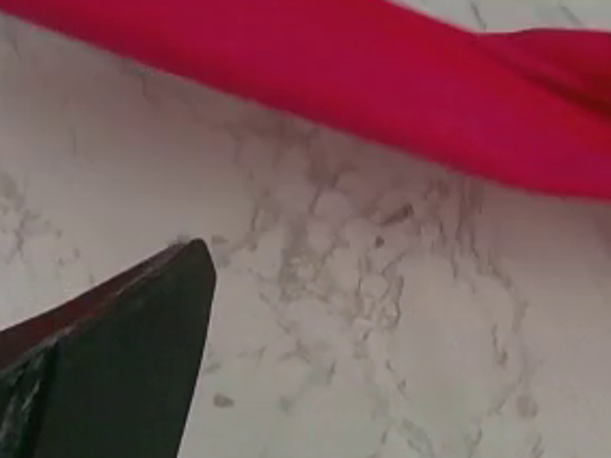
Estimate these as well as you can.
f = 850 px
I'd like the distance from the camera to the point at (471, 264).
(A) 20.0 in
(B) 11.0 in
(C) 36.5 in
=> (A)
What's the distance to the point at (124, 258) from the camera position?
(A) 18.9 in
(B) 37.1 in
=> (A)
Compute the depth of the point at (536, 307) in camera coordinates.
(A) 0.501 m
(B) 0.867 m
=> (A)
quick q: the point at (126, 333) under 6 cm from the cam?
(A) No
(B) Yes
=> (A)
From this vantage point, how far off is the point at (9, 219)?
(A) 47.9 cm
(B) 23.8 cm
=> (A)
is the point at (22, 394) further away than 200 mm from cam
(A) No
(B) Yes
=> (A)
